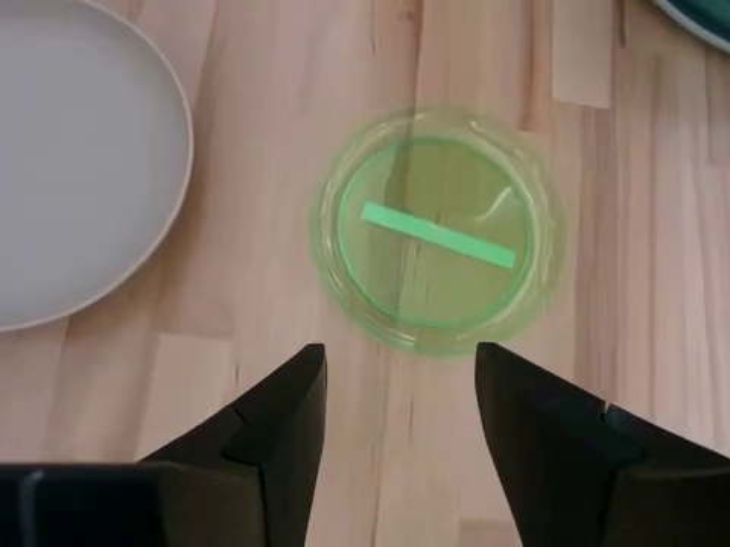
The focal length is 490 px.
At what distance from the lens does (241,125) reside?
304 mm

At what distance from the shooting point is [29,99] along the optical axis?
0.292 m

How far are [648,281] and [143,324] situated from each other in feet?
0.996

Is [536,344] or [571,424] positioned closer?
[571,424]

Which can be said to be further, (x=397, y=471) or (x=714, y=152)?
(x=714, y=152)

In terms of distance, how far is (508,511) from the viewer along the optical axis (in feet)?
0.900

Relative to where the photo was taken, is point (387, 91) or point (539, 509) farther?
point (387, 91)

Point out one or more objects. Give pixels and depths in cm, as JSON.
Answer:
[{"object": "large cream round plastic plate", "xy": [9, 160], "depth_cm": 28.2}, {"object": "neon-green plate", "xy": [440, 230], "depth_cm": 30.2}]

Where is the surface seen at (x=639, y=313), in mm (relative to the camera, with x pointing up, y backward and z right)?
(-25, -304, 169)

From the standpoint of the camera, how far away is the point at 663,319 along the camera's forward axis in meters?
0.304

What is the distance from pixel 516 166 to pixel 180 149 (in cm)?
20.5

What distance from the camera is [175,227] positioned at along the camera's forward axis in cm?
28.8

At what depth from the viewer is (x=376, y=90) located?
1.041 feet

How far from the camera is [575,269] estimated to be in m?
0.305

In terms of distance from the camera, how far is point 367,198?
0.989ft

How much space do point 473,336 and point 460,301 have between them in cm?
2.2

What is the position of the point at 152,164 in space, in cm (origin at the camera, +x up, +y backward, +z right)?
(6.4, -29.1, -12.5)

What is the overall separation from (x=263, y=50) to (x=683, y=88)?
28.5cm
